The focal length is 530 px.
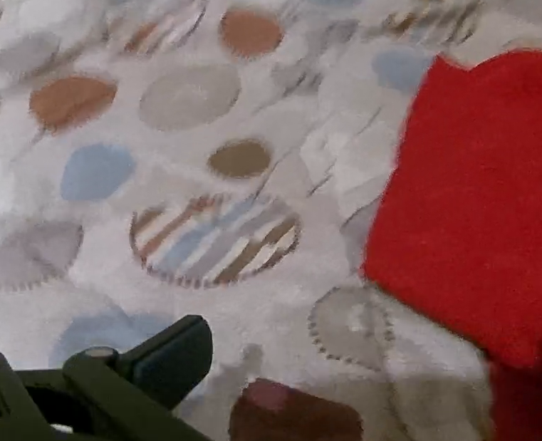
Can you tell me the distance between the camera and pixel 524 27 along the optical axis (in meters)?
0.366

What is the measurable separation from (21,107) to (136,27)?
10.9 cm

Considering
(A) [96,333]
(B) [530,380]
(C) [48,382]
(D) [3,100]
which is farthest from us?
(D) [3,100]

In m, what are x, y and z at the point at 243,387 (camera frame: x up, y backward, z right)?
(-0.059, -0.181, -0.011)

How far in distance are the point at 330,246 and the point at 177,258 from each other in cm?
6.9

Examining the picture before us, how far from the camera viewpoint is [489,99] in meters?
0.277

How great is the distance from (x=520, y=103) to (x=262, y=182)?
0.152m

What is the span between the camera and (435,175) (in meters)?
0.241

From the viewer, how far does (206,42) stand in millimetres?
377

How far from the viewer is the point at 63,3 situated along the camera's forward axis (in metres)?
0.392

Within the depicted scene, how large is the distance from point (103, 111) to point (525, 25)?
32.6 cm

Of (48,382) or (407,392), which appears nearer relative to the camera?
(48,382)

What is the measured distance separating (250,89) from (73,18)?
6.66 inches

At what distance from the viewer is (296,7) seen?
40.6cm

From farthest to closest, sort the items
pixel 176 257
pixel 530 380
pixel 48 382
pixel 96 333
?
pixel 176 257, pixel 96 333, pixel 530 380, pixel 48 382

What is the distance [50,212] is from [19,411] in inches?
8.46

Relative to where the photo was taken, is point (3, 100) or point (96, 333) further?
point (3, 100)

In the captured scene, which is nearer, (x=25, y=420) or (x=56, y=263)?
(x=25, y=420)

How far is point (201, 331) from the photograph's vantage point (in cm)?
13.3

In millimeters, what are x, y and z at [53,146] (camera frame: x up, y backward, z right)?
(44, -316, -140)

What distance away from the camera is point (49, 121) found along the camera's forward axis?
32.9 centimetres

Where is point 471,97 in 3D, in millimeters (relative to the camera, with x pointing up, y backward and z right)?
(71, -282, 114)

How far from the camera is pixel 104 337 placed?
206mm
